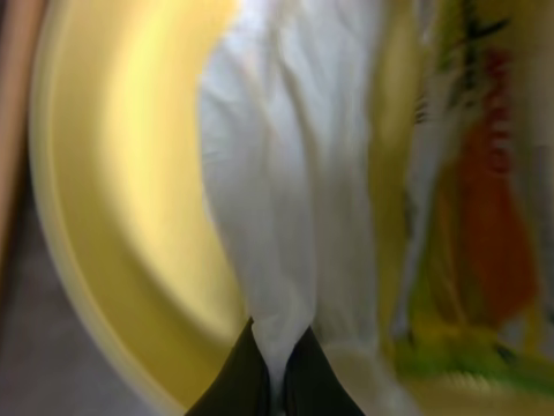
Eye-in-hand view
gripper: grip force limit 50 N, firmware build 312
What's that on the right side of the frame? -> A printed plastic wrapper
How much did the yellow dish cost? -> Can't tell its cost from a photo.
Is the point at (x=309, y=380) or the green-and-orange wrapper seen at (x=472, y=231) the nearer one? -> The point at (x=309, y=380).
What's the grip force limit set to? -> The grip force limit is 50 N.
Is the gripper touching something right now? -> Yes, its jaw tips are closed on some thin white material.
